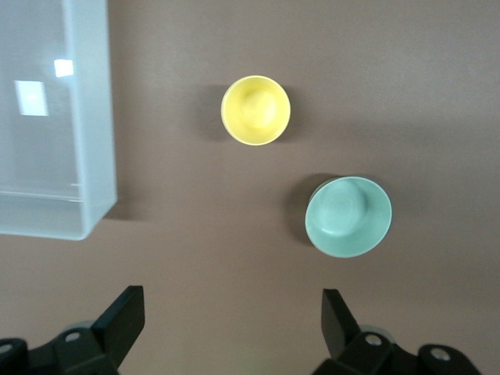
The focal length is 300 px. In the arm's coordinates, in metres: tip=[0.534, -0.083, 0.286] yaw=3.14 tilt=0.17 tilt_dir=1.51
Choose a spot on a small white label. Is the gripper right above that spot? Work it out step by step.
Small white label: pixel (32, 101)
Going straight down, the gripper lands at: (247, 181)
Offset right in the image ≈ -0.295 m
Offset up in the image ≈ 0.121 m
Image right, in the arm's axes = (cos(yaw), sin(yaw)) = (cos(3.14), sin(3.14)) = (-1.000, 0.002)
Image up, in the arm's axes = (-sin(yaw), cos(yaw)) = (-0.002, -1.000)
Move = offset right * image right + offset up * image up = -0.295 * (-1.000, 0.002) + 0.121 * (-0.002, -1.000) = (0.295, -0.122) m
Target = tip + move = (0.534, -0.083) + (0.295, -0.122) = (0.829, -0.205) m
Distance to move = sqrt(0.295^2 + (-0.122)^2) = 0.319 m
Lined up (within 0.02 m)? 0.319 >= 0.02, so no
